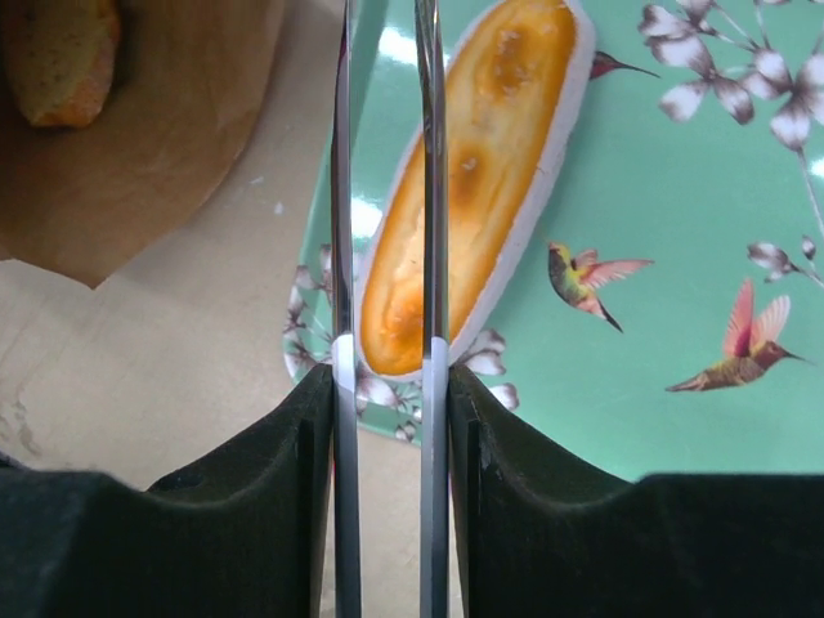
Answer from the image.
The toast slice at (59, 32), compared to the tray at (746, 179), appears on the left side in the image.
the on-screen vertical direction for getting the toast slice to the tray at (746, 179) is down
